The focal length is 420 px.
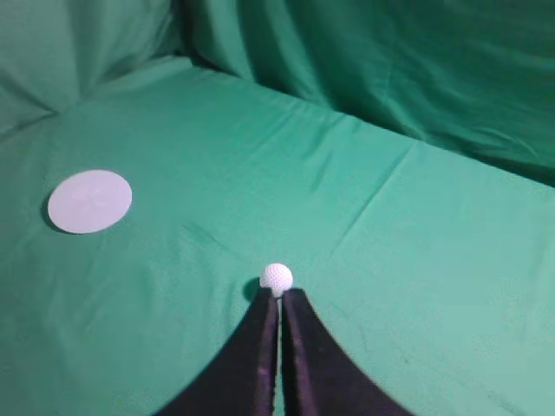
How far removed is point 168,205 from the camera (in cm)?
64.0

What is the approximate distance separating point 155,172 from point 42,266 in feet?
0.696

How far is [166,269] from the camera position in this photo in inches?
22.04

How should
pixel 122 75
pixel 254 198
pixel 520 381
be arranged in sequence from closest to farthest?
1. pixel 520 381
2. pixel 254 198
3. pixel 122 75

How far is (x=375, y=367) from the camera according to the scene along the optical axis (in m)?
0.459

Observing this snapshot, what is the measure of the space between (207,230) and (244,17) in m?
0.437

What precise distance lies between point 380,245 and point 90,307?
376 millimetres

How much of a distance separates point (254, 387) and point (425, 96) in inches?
27.58

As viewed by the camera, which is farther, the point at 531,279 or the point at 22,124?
the point at 22,124

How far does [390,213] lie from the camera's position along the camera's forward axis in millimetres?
609

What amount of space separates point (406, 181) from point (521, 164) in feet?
0.599

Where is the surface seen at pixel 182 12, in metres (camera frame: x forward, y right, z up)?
(0.880, -0.199, 0.370)

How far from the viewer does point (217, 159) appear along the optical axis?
0.710 metres

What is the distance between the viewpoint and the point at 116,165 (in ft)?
2.322

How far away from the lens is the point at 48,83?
2.484ft

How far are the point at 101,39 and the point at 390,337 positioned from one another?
0.697m

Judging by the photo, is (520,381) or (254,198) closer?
(520,381)

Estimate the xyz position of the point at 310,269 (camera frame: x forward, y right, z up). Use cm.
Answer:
(55.2, 4.0, -10.0)

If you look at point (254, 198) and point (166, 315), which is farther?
point (254, 198)

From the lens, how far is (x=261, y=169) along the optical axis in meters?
0.689

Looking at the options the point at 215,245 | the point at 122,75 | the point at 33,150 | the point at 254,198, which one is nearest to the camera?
the point at 215,245

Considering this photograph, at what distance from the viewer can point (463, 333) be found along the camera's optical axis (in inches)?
18.92

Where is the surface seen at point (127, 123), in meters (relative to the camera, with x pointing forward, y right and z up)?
(0.787, -0.280, 0.127)
